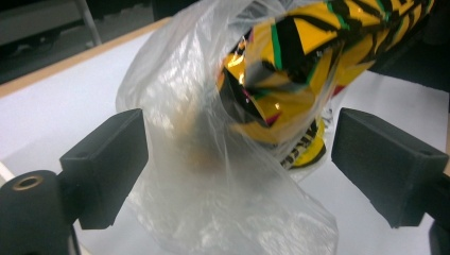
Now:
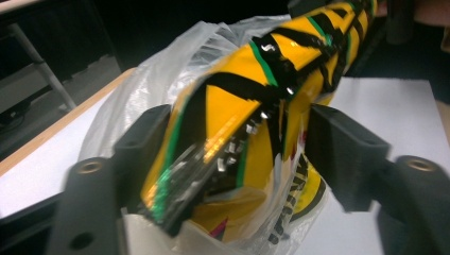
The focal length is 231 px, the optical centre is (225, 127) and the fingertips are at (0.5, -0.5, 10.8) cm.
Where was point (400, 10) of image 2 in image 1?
[443, 10]
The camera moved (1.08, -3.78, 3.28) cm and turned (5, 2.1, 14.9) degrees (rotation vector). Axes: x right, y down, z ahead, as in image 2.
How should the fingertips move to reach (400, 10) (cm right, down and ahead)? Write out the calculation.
In image 1: (443, 10)
Lens distortion: small, but the parallax is too slight for a reliable depth
Estimated depth: about 23.1 cm
Right of the camera: about 17.7 cm
Down from the camera: about -11.9 cm
From the fingertips = (right, down, depth) - fingertips = (17.7, -11.9, 23.1) - (0.5, -0.5, 10.8) = (17.2, -11.4, 12.3) cm
Is that point where the fingertips would close? no
